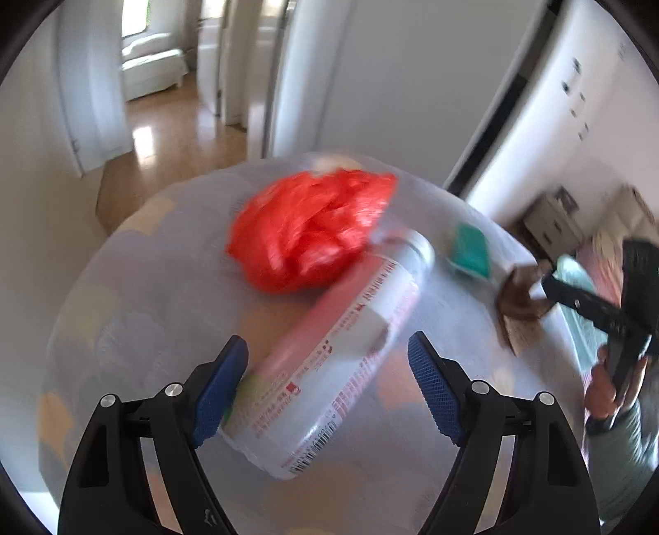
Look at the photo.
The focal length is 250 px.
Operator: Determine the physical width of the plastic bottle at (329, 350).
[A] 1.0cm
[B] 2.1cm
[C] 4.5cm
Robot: C
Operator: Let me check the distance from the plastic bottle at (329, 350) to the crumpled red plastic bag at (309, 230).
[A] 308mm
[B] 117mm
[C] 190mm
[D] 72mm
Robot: D
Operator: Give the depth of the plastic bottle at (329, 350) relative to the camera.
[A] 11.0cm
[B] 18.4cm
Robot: A
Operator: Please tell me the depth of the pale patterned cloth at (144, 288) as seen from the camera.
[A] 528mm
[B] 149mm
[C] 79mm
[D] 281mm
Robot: B
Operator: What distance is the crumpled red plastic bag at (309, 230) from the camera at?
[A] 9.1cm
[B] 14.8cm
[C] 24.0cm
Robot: B
